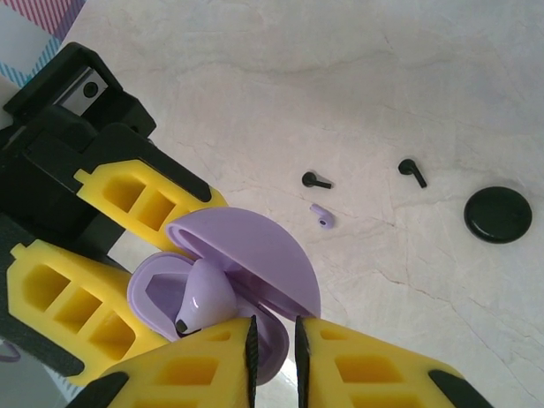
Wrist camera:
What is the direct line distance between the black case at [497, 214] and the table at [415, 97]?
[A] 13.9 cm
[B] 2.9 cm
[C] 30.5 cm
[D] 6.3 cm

A

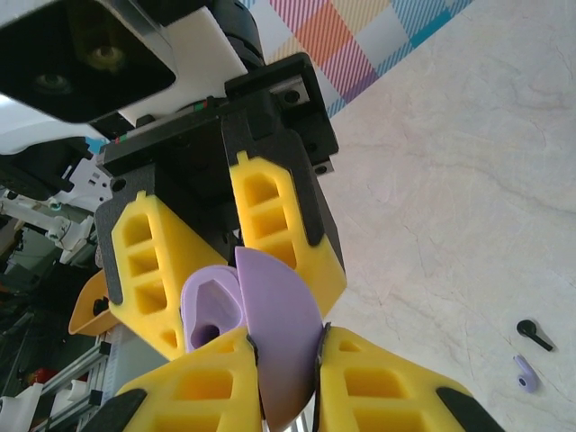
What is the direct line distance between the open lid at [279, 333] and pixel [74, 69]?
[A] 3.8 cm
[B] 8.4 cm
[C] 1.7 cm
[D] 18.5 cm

B

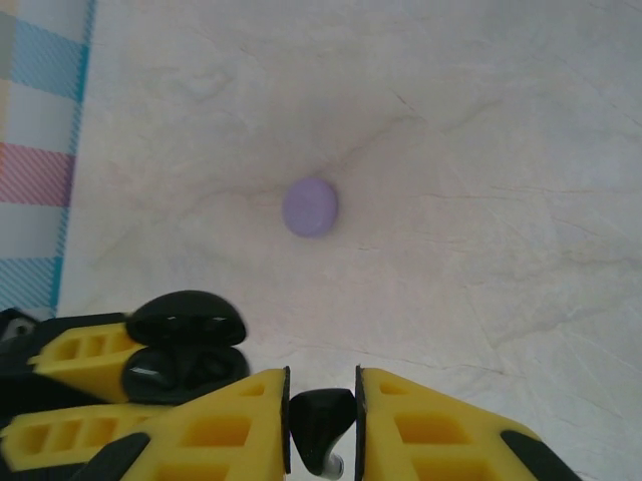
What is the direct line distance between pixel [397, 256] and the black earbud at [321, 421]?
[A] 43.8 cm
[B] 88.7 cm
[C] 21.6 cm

C

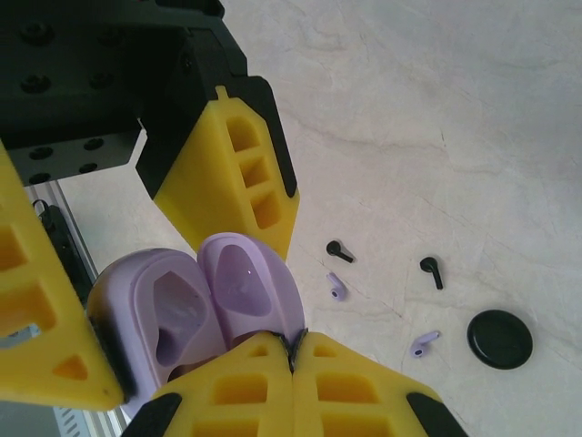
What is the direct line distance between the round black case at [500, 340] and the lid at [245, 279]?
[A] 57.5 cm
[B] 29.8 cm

B

